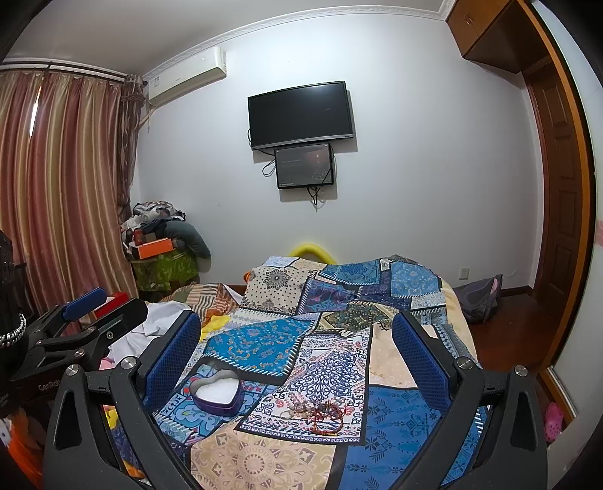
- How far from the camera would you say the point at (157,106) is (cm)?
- roughly 173.9 centimetres
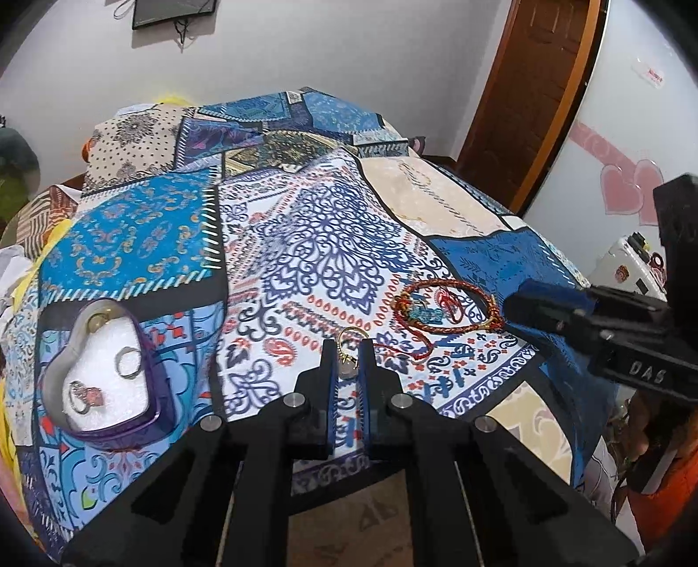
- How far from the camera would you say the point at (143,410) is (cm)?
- roughly 9.8 centimetres
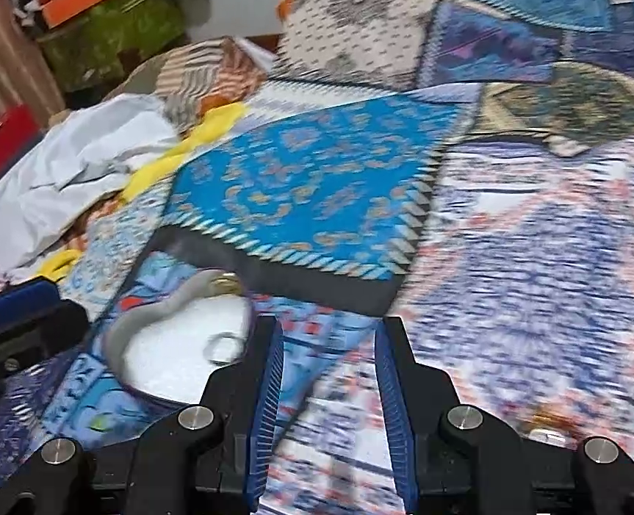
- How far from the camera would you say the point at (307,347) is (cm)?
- roughly 26.8 centimetres
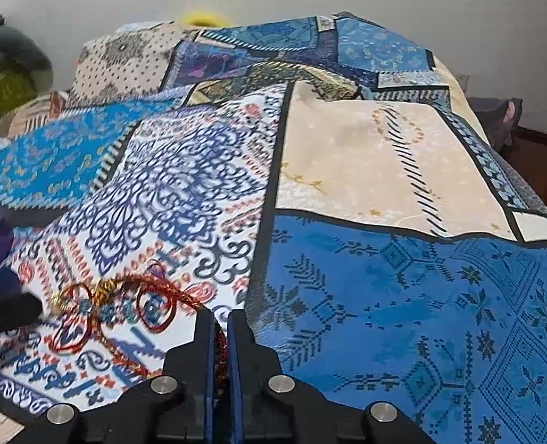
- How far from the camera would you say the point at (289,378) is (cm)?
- roughly 7.7 centimetres
